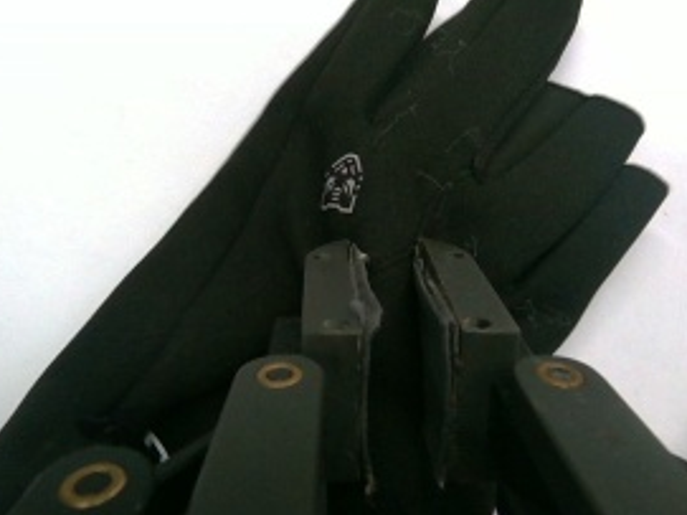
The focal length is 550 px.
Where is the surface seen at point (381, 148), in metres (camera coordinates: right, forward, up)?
(0.007, 0.109, 0.022)

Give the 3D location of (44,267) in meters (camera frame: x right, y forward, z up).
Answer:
(-0.066, 0.121, -0.002)

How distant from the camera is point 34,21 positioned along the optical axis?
0.15 metres

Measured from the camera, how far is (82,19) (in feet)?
0.50

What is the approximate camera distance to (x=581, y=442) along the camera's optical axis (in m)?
0.06

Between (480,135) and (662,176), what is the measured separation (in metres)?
0.06

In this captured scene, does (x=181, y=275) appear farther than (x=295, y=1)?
No

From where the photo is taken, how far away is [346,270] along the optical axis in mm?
92

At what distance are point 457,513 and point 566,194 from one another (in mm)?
65

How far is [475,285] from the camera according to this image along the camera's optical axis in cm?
8.7

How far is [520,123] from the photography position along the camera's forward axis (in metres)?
0.12

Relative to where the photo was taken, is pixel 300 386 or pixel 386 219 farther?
pixel 386 219

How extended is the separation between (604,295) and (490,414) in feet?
0.16

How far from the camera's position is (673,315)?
4.95 inches

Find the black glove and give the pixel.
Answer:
(409, 181)

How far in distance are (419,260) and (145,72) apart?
3.80 inches

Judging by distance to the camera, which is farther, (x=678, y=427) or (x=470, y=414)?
(x=678, y=427)

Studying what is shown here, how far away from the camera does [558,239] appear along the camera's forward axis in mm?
109
